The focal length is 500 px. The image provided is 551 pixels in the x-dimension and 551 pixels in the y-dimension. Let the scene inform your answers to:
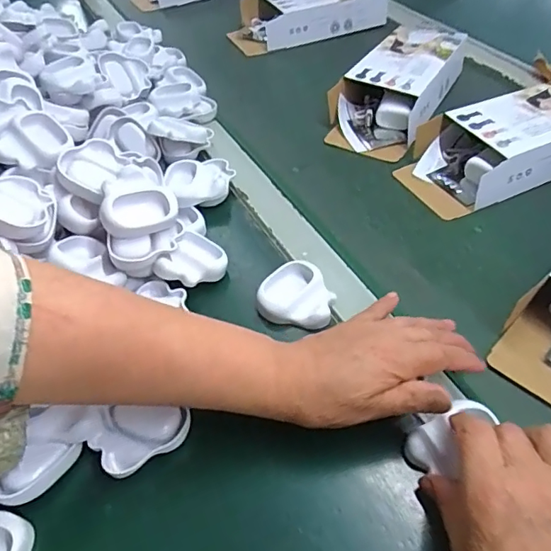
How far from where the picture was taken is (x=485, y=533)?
9.33 inches

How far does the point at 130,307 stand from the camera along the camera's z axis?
0.288m

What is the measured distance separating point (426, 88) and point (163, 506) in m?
0.501

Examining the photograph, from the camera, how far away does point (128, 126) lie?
1.786 feet

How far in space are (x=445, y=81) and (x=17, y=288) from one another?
0.559 metres

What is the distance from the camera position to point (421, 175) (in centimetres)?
53.1

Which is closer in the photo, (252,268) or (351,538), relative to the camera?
(351,538)

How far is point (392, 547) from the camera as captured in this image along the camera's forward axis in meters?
0.292

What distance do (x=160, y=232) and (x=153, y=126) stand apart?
167 millimetres

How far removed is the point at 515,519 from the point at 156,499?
0.211 metres

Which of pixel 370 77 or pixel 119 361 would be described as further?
pixel 370 77

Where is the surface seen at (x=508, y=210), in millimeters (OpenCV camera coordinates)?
(229, -64, 487)

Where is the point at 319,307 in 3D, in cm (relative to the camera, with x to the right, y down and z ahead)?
(3.6, 2.6, 39.9)

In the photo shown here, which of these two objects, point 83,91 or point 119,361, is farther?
point 83,91

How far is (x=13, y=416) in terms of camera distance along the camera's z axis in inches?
11.71

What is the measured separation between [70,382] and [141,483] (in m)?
0.098

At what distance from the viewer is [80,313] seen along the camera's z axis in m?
0.267

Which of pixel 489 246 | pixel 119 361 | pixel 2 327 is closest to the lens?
pixel 2 327

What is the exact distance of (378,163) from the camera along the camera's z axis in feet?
1.811

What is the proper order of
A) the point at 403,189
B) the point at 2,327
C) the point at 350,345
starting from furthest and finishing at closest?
the point at 403,189 → the point at 350,345 → the point at 2,327

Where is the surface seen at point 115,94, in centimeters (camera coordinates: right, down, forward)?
(-18.6, -21.1, 57.9)

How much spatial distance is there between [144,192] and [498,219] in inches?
13.08

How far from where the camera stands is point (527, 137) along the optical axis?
0.487m
